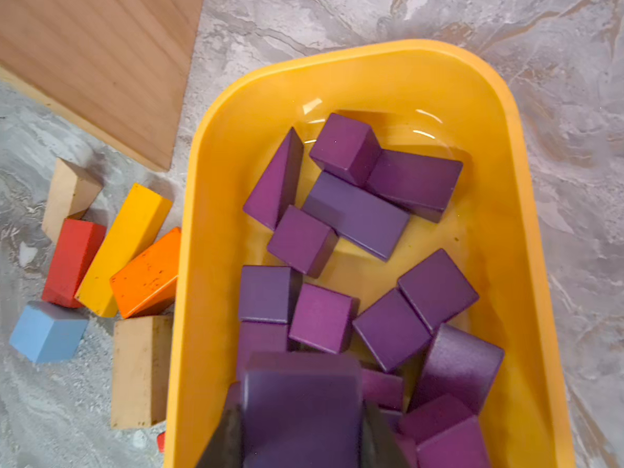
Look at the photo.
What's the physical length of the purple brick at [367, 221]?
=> approximately 0.060 meters
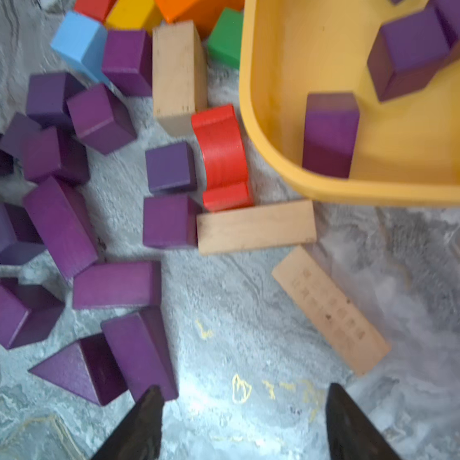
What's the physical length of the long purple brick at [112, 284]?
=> approximately 0.062 meters
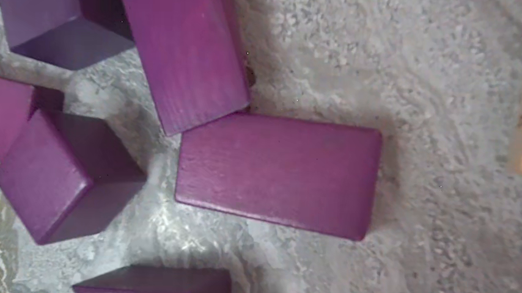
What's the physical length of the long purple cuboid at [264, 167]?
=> approximately 0.058 meters
